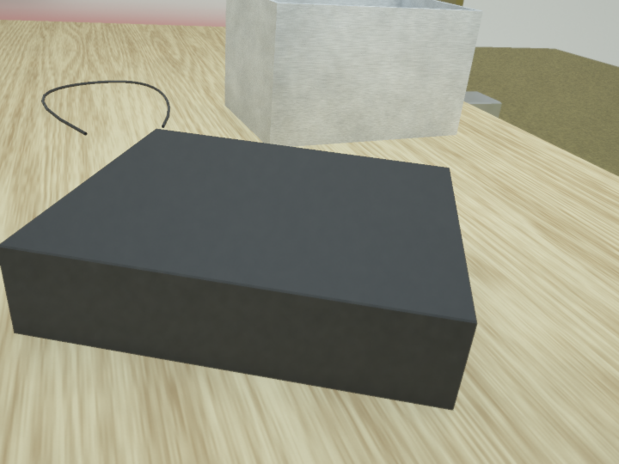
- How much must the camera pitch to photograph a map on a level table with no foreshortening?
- 62 deg
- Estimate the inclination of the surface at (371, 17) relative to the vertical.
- 0 deg
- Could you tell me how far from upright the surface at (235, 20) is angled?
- 0 deg
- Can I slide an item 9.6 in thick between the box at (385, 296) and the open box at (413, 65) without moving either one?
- no
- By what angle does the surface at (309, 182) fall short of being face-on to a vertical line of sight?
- 0 deg
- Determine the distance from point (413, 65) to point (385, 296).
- 15.5 in
